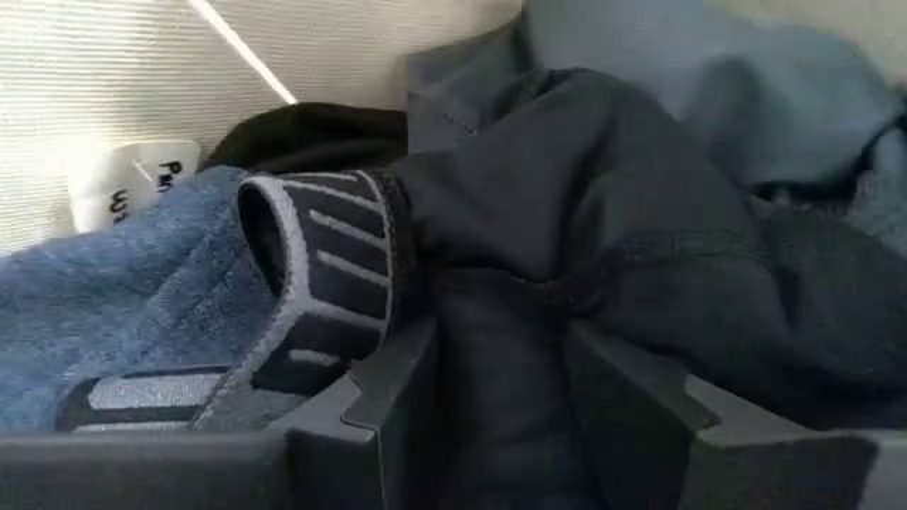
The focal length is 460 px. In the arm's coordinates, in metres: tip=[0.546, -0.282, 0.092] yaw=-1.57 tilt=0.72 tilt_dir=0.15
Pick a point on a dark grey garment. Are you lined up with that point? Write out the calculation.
Dark grey garment: pixel (496, 354)
Spot straight below the gripper: (500, 334)
Error right in the picture ≈ -0.001 m
Error up in the picture ≈ -0.005 m
Picture right, in the arm's axes = (cos(yaw), sin(yaw)) = (cos(-1.57), sin(-1.57)) = (0.001, -1.000)
Picture up, in the arm's axes = (-sin(yaw), cos(yaw)) = (1.000, 0.001)
Move = error right × picture right + error up × picture up = -0.001 × (0.001, -1.000) + (-0.005) × (1.000, 0.001) = (-0.005, 0.001) m
Target = tip + move = (0.546, -0.282) + (-0.005, 0.001) = (0.541, -0.281) m
Distance to move = √((-0.005)² + 0.001²) = 0.005 m
Lined up (within 0.02 m)? 0.005 < 0.02, so yes
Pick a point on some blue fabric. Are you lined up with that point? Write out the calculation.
Blue fabric: pixel (128, 282)
Spot straight below the gripper: (500, 334)
Error right in the picture ≈ -0.094 m
Error up in the picture ≈ 0.014 m
Picture right, in the arm's axes = (cos(yaw), sin(yaw)) = (cos(-1.57), sin(-1.57)) = (0.001, -1.000)
Picture up, in the arm's axes = (-sin(yaw), cos(yaw)) = (1.000, 0.001)
Move = error right × picture right + error up × picture up = -0.094 × (0.001, -1.000) + 0.014 × (1.000, 0.001) = (0.014, 0.094) m
Target = tip + move = (0.546, -0.282) + (0.014, 0.094) = (0.560, -0.188) m
Distance to move = √(0.014² + 0.094²) = 0.095 m
Lined up (within 0.02 m)? 0.095 ≥ 0.02, so no
